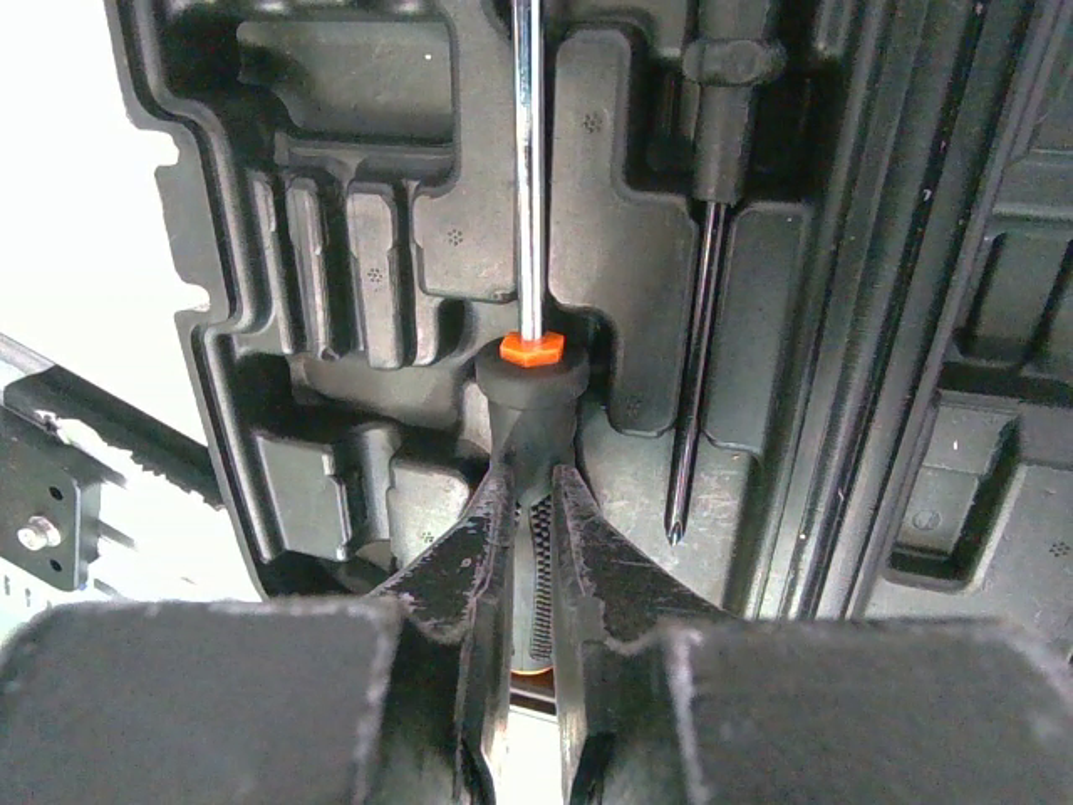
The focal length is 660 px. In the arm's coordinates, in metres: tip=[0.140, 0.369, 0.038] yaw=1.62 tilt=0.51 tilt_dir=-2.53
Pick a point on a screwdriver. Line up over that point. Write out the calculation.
Screwdriver: at (731, 59)
Going straight down, the gripper lands at: (533, 476)
Offset right in the picture ≈ 0.033 m
Offset up in the picture ≈ 0.085 m
Picture right, in the arm's axes = (cos(yaw), sin(yaw)) = (cos(1.62), sin(1.62)) = (-0.049, 0.999)
Picture up, in the arm's axes = (-sin(yaw), cos(yaw)) = (-0.999, -0.049)
Move = offset right · picture right + offset up · picture up = 0.033 · (-0.049, 0.999) + 0.085 · (-0.999, -0.049) = (-0.087, 0.029) m
New position = tip + move = (0.140, 0.369) + (-0.087, 0.029) = (0.053, 0.398) m
Length of the move = √((-0.087)² + 0.029²) = 0.092 m
Already lined up (within 0.02 m)? 0.092 ≥ 0.02, so no
